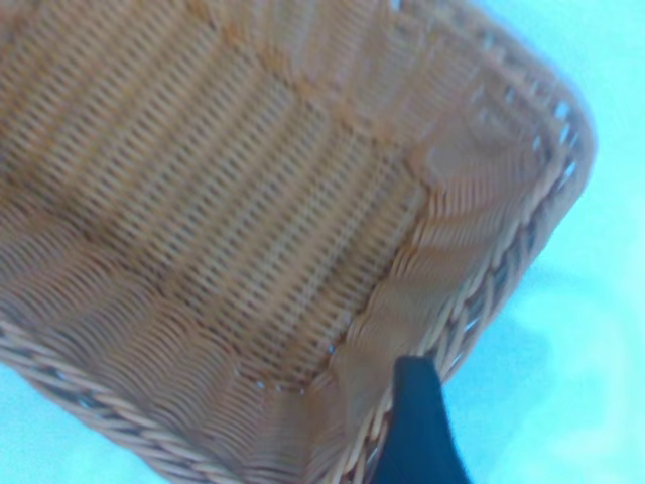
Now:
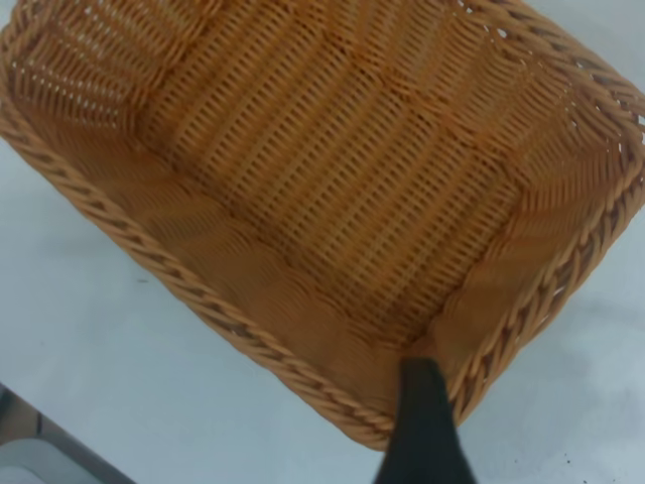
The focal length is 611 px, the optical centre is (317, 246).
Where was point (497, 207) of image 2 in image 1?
[401, 212]
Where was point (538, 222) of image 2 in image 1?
[448, 229]
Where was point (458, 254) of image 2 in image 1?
[359, 271]
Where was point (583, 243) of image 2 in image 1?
[495, 267]
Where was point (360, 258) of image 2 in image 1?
[247, 282]
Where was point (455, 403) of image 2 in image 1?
[354, 476]
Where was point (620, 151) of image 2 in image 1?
[536, 148]
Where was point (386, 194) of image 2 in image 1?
[274, 202]
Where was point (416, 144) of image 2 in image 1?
[306, 139]
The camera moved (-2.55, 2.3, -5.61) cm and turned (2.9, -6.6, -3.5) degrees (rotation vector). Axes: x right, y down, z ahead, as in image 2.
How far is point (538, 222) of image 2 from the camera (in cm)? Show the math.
Match in image 1: (448, 229)
Lens distortion: small
Without the rotation = (448, 229) rotated by (-2.9, 6.6, 3.5) degrees = (524, 270)
Shift in y = 270 - 222 = 48 px
Pixels from centre = 270 - 246 = 24 px
Depth = (focal length · move down - pixels from centre · move ahead) / shift = (611 · 2.3 - 24 · (-5.61)) / 48 = (1405.3 - (-134.64)) / 48 = 1539.94 / 48 = 32.1 cm
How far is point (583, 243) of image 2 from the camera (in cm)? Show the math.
Match in image 1: (495, 267)
Lens distortion: small
Without the rotation = (495, 267) rotated by (-2.9, 6.6, 3.5) degrees = (572, 313)
Shift in y = 313 - 243 = 70 px
Pixels from centre = 313 - 246 = 67 px
Depth = (focal length · move down - pixels from centre · move ahead) / shift = (611 · 2.3 - 67 · (-5.61)) / 70 = (1405.3 - (-375.87)) / 70 = 1781.17 / 70 = 25.4 cm
